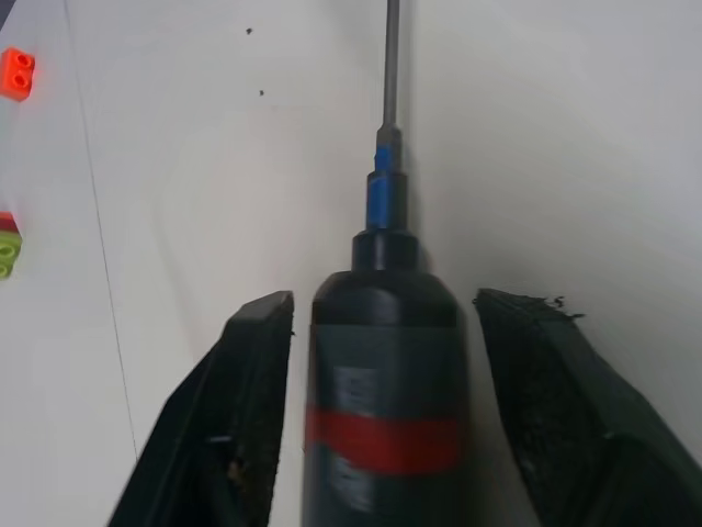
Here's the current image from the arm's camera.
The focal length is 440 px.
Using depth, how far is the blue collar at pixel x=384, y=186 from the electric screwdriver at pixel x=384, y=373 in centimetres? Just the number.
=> 5
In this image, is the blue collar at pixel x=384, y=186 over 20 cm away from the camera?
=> No.
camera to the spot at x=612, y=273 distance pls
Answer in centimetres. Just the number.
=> 9
